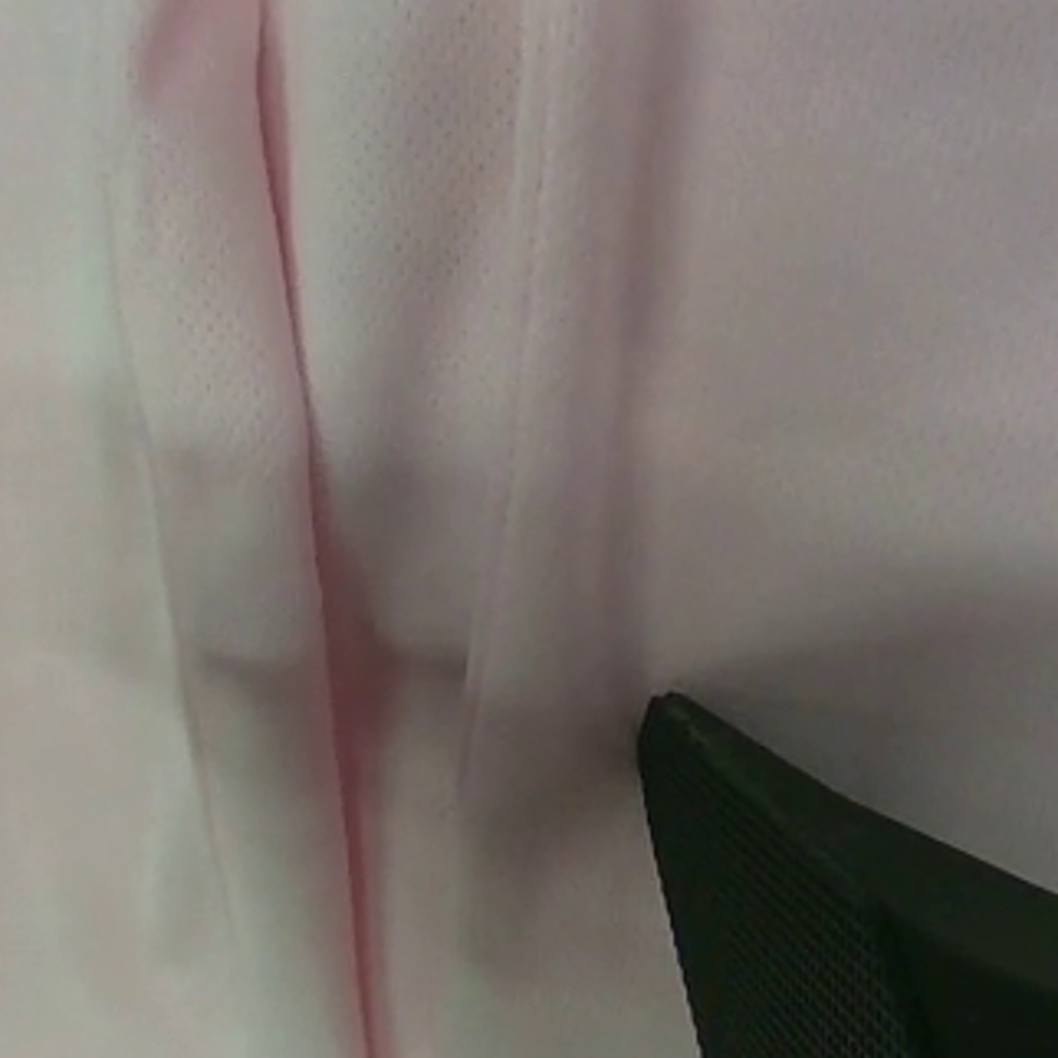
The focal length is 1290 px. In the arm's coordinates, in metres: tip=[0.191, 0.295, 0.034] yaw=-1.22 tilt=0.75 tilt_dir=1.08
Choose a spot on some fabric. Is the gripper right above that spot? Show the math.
Fabric: at (343, 228)
Where the gripper would land: (374, 683)
Error right in the image: about -0.002 m
Error up in the image: about 0.056 m
Image right, in the arm's axes = (cos(yaw), sin(yaw)) = (cos(-1.22), sin(-1.22)) = (0.344, -0.939)
Image up, in the arm's axes = (-sin(yaw), cos(yaw)) = (0.939, 0.344)
Move = error right * image right + error up * image up = -0.002 * (0.344, -0.939) + 0.056 * (0.939, 0.344) = (0.052, 0.021) m
Goal = tip + move = (0.191, 0.295) + (0.052, 0.021) = (0.243, 0.316) m
Distance to move = sqrt(0.052^2 + 0.021^2) = 0.056 m
Lined up (within 0.02 m)? 0.056 >= 0.02, so no
